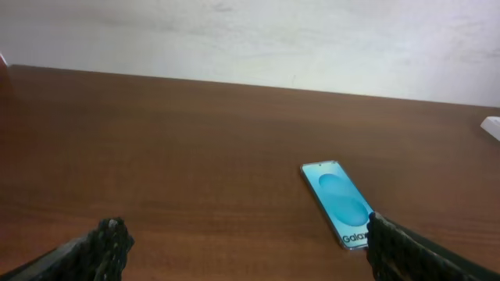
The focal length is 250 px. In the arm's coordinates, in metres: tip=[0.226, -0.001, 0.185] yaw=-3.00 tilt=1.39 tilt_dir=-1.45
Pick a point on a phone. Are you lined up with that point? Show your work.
Phone: at (348, 210)
Where the gripper would land if lowered vertically: below the image
Offset right in the image ≈ 0.155 m
Offset up in the image ≈ 0.169 m
Image right, in the arm's axes = (cos(yaw), sin(yaw)) = (cos(-3.00), sin(-3.00)) = (-0.990, -0.141)
Image up, in the arm's axes = (-sin(yaw), cos(yaw)) = (0.141, -0.990)
Move = offset right × image right + offset up × image up = 0.155 × (-0.990, -0.141) + 0.169 × (0.141, -0.990) = (-0.130, -0.189) m
New position = tip + move = (0.226, -0.001) + (-0.130, -0.189) = (0.096, -0.190) m
Distance to move = √((-0.130)² + (-0.189)²) = 0.229 m
Lined up (within 0.02 m)? 0.229 ≥ 0.02, so no
